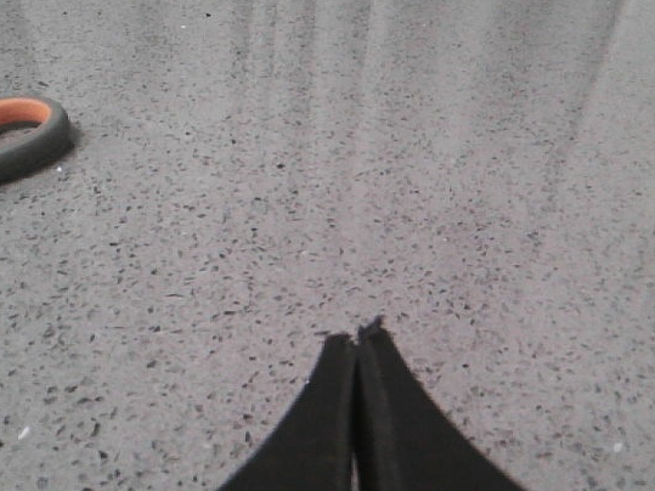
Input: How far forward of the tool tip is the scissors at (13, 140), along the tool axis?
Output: 11.9 centimeters
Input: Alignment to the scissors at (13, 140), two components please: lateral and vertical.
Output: left by 12.6 centimeters; up by 1.9 centimeters
